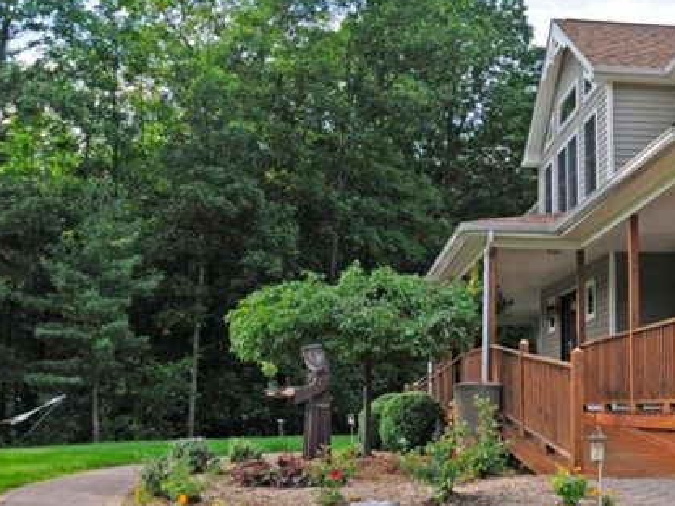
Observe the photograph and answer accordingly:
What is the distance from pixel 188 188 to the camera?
24.7m

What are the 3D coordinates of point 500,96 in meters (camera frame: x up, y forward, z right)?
(5.28, 32.57, 5.48)

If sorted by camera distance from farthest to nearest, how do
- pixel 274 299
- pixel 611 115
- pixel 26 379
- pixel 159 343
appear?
pixel 159 343 > pixel 26 379 > pixel 611 115 > pixel 274 299

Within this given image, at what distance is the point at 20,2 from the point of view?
25.1 m

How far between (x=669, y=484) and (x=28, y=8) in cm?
2147

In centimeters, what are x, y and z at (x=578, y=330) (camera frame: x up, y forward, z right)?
(-126, 1560, 388)

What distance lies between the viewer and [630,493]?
7.78 meters

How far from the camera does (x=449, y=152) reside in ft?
108

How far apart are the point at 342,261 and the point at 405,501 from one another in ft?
68.7

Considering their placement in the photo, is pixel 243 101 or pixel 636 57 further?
pixel 243 101

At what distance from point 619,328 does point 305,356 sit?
6713mm

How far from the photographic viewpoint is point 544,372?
1005 cm

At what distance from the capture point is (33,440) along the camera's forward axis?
22.0 meters

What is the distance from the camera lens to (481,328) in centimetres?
1481

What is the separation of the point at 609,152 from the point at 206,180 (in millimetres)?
12277

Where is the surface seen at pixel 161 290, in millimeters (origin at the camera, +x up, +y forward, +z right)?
(-938, 25963, -4466)

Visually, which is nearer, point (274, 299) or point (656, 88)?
point (274, 299)

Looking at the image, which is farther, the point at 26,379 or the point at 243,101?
the point at 243,101

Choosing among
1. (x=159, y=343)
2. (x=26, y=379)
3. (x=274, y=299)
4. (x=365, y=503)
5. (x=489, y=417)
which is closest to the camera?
(x=365, y=503)

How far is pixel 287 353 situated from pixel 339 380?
45.0ft

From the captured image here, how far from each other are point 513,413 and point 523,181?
21447mm

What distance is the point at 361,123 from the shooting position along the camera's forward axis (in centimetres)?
2826

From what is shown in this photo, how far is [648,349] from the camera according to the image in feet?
34.9
